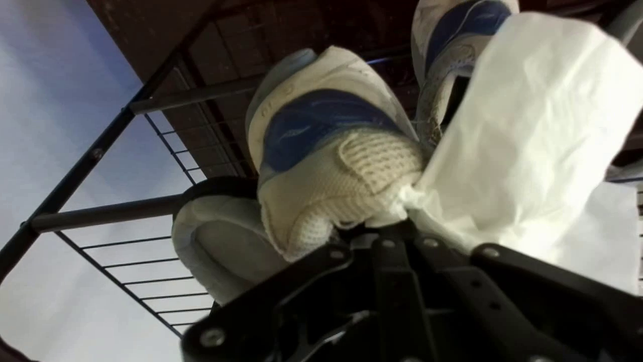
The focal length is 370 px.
The estimated depth of the surface at (198, 232) from the camera is 230 mm.
A string stretched from the surface at (198, 232) to the surface at (18, 83) would measure 647 mm.
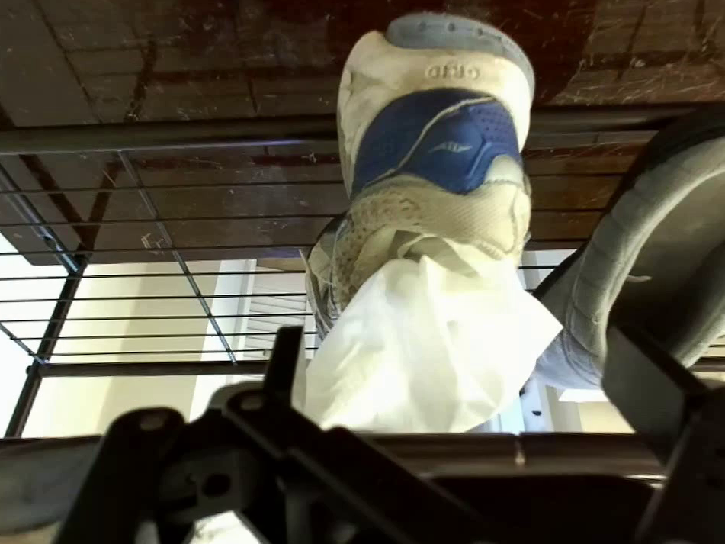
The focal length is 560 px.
The estimated depth of the stuffed shoe at (441, 141) from the camera is 209 mm.
A string stretched from the stuffed shoe at (441, 141) to the surface at (541, 59) would measure 266 mm.
